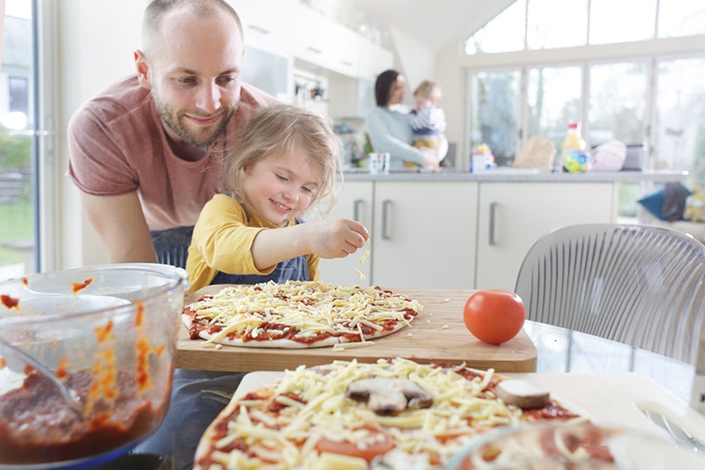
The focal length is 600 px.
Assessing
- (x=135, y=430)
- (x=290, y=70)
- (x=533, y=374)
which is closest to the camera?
(x=135, y=430)

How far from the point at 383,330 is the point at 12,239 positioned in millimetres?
3073

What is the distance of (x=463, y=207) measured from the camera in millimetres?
3291

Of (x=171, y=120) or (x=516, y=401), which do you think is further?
(x=171, y=120)

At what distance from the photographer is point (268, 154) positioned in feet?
5.32

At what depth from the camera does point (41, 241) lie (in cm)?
351

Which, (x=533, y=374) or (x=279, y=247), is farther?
(x=279, y=247)

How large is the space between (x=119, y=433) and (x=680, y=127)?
324 inches

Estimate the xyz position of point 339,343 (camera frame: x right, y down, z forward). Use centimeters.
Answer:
(-2, 18, 98)

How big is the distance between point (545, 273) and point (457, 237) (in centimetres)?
176

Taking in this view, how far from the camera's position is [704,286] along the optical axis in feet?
4.18

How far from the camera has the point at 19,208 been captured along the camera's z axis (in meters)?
3.38

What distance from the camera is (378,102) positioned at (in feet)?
15.9

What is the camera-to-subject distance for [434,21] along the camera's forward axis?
760 cm

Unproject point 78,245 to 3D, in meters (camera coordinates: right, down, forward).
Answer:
(-1.61, 0.06, 3.50)

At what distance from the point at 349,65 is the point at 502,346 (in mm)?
5724

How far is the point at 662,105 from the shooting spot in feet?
24.6

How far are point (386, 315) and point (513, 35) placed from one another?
7993 millimetres

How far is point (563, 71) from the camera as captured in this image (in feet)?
26.2

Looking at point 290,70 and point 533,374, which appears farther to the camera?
point 290,70

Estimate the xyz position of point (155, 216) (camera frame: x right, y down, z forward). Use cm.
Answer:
(-69, -6, 210)

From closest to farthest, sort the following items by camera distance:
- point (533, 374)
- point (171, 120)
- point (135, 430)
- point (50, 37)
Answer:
point (135, 430)
point (533, 374)
point (171, 120)
point (50, 37)

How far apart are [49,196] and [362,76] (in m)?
4.01
